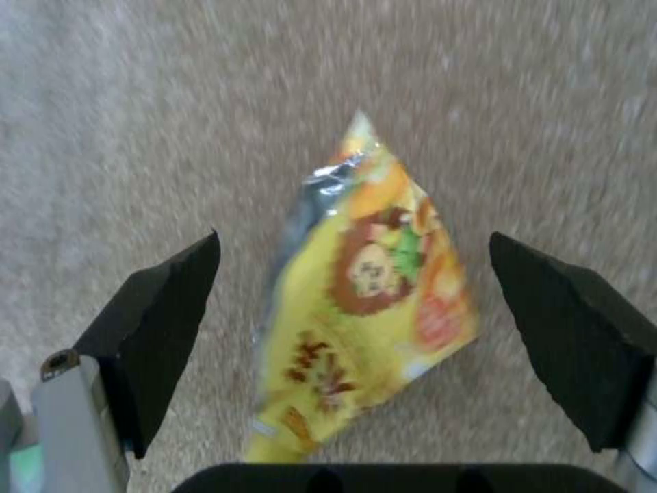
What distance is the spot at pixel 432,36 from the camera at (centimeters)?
18.7 centimeters.
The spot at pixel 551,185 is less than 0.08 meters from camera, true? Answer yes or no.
No.
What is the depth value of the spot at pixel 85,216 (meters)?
0.241 meters.
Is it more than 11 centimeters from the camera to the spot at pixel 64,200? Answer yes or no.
Yes.
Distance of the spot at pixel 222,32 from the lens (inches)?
9.0 inches.
